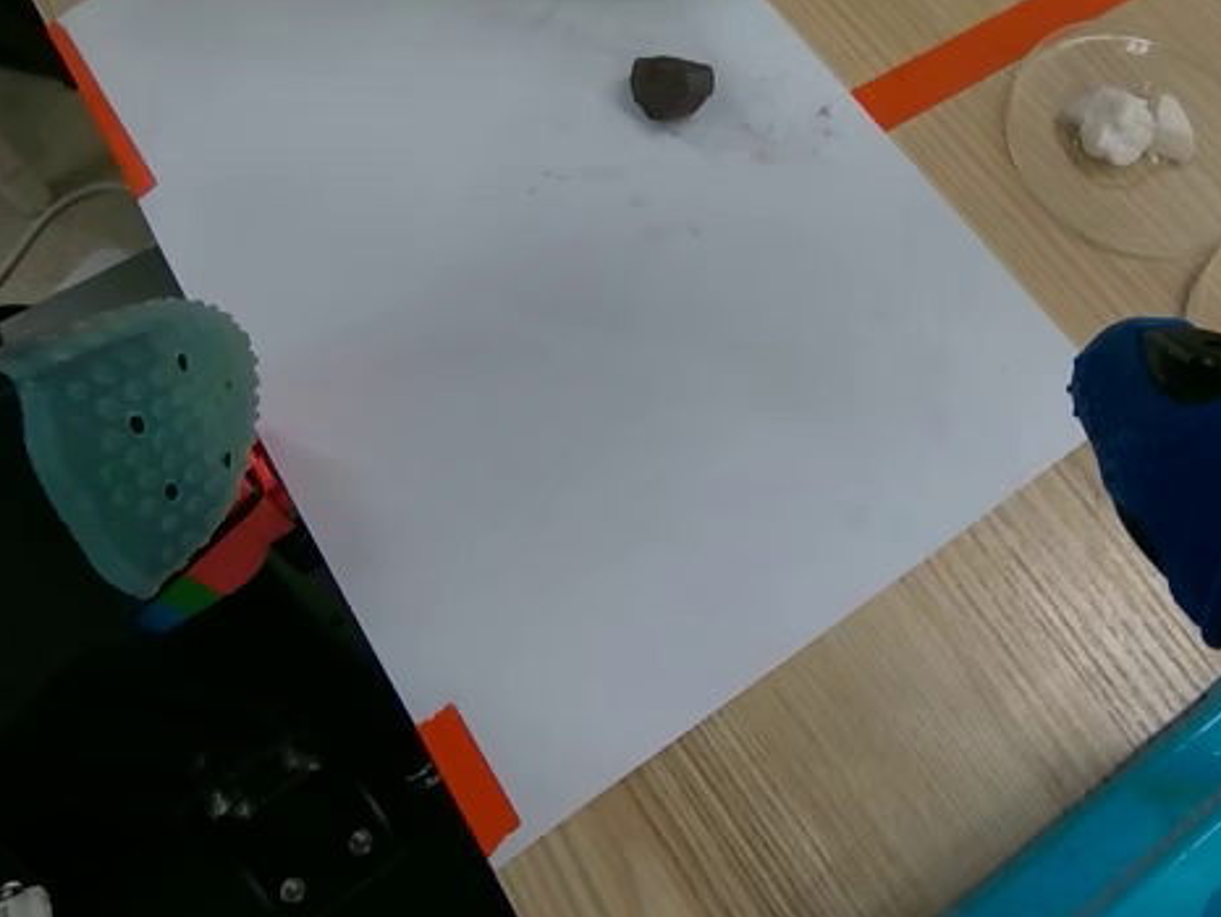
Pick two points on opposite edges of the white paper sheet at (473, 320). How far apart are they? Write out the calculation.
Physical size ≈ 21.1 cm
Edge pixels: (270, 446), (846, 92)
Size in the image = √((846 - 270)² + (446 - 92)²) = 676 px
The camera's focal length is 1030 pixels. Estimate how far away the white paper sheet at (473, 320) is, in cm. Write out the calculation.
Depth = focal length × physical size / size in the image = 1030 × 21.1 / 676 = 32.1 cm
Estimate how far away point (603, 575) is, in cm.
27.5
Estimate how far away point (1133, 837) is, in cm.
24.5
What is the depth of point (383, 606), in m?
0.27
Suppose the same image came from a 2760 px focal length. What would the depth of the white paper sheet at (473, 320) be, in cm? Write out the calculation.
Depth = focal length × physical size / size in the image = 2760 × 21.1 / 676 = 86.1 cm
